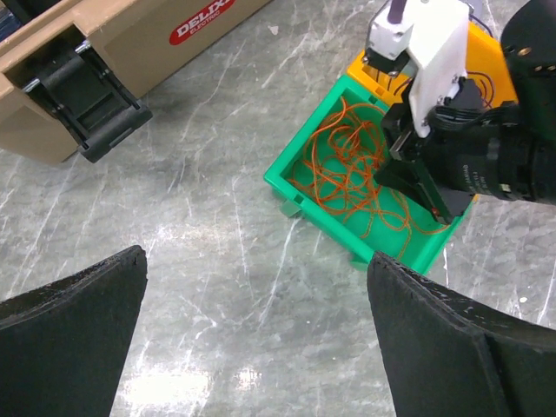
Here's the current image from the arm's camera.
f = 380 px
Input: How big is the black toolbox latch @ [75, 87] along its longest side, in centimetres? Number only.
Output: 6.8
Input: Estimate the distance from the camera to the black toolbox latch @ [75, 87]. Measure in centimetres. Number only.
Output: 24.2
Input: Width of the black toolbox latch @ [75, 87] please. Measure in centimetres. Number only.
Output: 4.9
